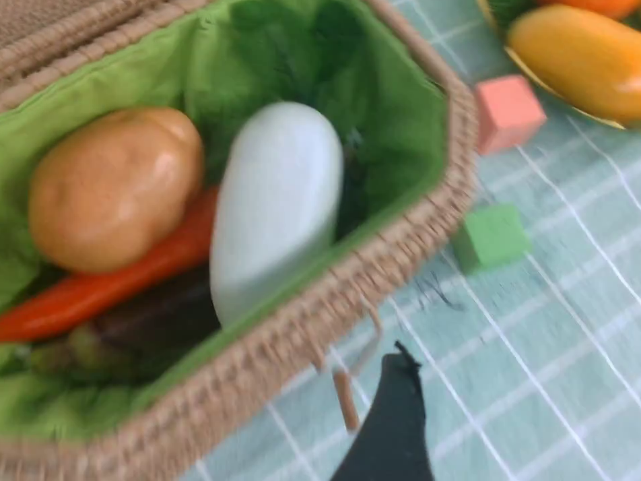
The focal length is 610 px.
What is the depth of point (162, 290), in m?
0.312
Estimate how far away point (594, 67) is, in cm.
39.3
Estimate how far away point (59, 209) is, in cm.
25.7
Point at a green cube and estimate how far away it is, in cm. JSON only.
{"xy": [491, 242], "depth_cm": 36.5}
